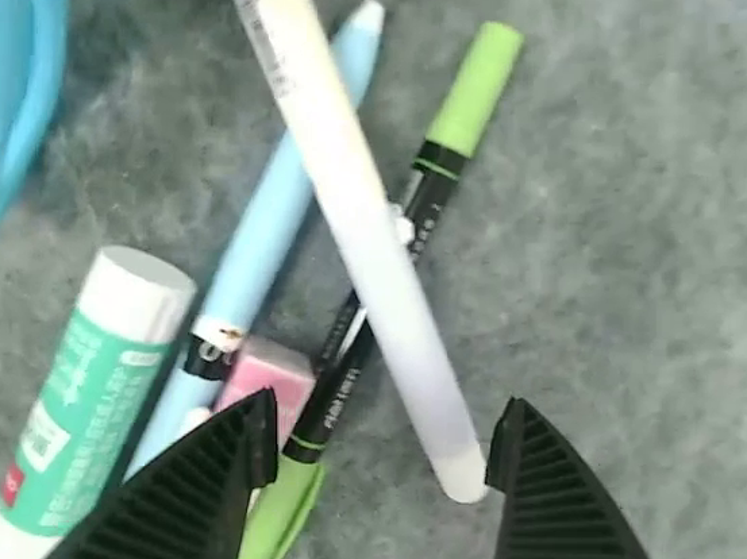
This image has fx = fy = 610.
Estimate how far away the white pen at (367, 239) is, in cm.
12.0
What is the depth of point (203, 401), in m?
0.131
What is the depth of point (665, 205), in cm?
14.3
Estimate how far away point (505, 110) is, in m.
0.132
